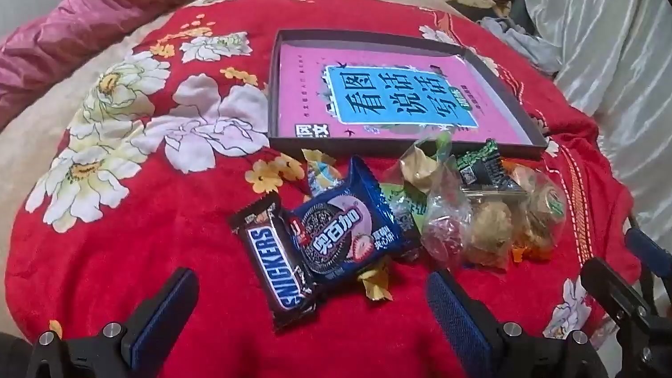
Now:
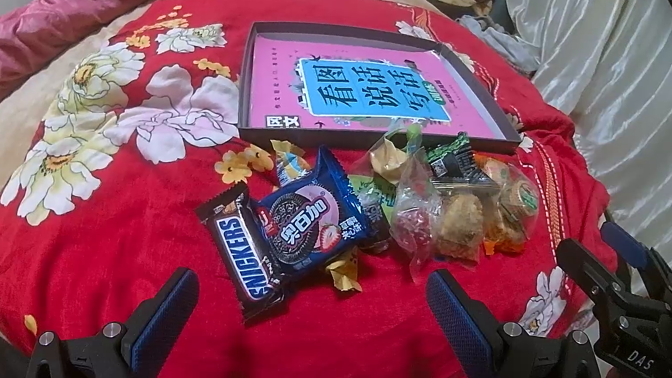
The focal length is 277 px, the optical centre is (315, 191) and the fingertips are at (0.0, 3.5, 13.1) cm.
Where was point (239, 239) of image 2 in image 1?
[271, 249]
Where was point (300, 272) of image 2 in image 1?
[332, 282]
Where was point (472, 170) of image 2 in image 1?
[501, 176]
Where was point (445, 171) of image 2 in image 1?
[474, 179]
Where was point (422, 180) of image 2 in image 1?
[452, 188]
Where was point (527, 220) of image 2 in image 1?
[554, 226]
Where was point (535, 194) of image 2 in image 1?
[562, 200]
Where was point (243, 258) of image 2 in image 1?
[275, 267]
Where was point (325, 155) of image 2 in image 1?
[358, 165]
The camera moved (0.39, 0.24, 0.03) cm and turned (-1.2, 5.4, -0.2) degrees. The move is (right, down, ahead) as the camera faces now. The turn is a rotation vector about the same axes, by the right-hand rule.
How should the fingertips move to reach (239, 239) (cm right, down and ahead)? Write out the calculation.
Match in image 1: (271, 249)
Lens distortion: small
Without the rotation = (271, 249) rotated by (1.2, -5.4, 0.2) degrees = (244, 244)
Parallax in x = 244 − 239 = 5 px, too small to triangulate
Estimated depth ≈ 16.0 cm
Right of the camera ≈ -4.6 cm
Down from the camera ≈ 2.9 cm
Offset = (right, down, depth) − fingertips = (-4.6, 2.9, 16.0) − (0.0, 3.5, 13.1) = (-4.6, -0.6, 2.9) cm
Would the fingertips close on that exact spot? no
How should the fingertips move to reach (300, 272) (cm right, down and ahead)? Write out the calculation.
Match in image 1: (332, 282)
Lens distortion: small
Without the rotation = (332, 282) rotated by (1.2, -5.4, 0.2) degrees = (306, 276)
Parallax in x = 306 − 300 = 6 px, too small to triangulate
Estimated depth ≈ 15.6 cm
Right of the camera = (x − centre x) × depth / focal length = (300 − 315) × 15.6 / 277 = -0.8 cm
Down from the camera = (y − centre y) × depth / focal length = (272 − 191) × 15.6 / 277 = 4.6 cm
Offset = (right, down, depth) − fingertips = (-0.8, 4.6, 15.6) − (0.0, 3.5, 13.1) = (-0.8, 1.1, 2.5) cm
Would the fingertips close on that exact spot? no
